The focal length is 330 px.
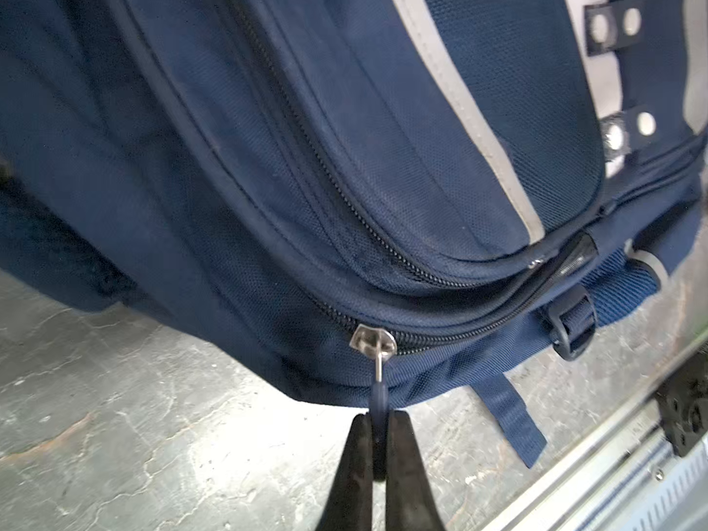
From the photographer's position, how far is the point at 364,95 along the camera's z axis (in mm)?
95

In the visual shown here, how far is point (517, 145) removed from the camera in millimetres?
123

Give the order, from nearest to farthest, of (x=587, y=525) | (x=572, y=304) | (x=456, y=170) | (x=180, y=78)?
(x=180, y=78) → (x=456, y=170) → (x=572, y=304) → (x=587, y=525)

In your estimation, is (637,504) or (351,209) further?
(637,504)

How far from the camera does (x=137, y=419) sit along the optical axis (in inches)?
6.78

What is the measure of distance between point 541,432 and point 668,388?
6.32 inches

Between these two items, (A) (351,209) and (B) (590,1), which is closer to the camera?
(A) (351,209)

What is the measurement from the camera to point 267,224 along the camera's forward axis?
0.327 ft

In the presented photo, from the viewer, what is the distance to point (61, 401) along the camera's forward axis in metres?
0.163

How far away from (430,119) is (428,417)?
18.4cm

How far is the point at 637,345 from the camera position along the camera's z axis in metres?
0.290

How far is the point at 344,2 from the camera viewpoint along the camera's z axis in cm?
9.1

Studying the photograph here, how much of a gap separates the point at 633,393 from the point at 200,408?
14.26 inches

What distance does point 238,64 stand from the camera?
93 mm

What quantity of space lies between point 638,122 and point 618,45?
38mm

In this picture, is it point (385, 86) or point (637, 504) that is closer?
point (385, 86)

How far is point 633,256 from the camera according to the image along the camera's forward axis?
249 millimetres

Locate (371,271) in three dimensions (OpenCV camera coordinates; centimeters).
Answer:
(0.6, 0.1, 10.9)

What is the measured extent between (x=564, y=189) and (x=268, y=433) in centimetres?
19.1

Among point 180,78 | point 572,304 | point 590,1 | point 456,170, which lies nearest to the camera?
point 180,78

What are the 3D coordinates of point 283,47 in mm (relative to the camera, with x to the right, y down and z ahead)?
(-18, -52, 82)

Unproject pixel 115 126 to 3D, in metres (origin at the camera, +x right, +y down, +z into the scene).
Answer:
(-0.075, -0.041, 0.108)

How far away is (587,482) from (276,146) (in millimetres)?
353
